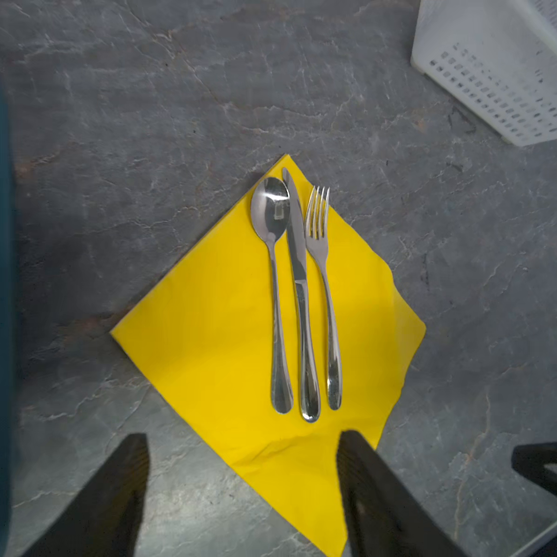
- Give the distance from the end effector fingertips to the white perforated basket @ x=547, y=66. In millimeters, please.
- 416 mm.
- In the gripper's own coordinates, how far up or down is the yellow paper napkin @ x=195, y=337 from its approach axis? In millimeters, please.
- 43 mm down.
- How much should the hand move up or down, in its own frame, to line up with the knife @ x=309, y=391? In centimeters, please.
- 9 cm down.
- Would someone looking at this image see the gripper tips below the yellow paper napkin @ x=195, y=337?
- Yes.
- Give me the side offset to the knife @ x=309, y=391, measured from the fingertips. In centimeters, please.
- 6 cm right.
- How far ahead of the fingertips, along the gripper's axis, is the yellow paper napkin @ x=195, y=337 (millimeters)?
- 110 mm.
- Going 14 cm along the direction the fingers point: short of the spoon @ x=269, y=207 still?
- Yes.
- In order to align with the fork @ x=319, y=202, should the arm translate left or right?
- Right.
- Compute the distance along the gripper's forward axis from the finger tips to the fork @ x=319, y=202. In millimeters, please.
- 207 mm.
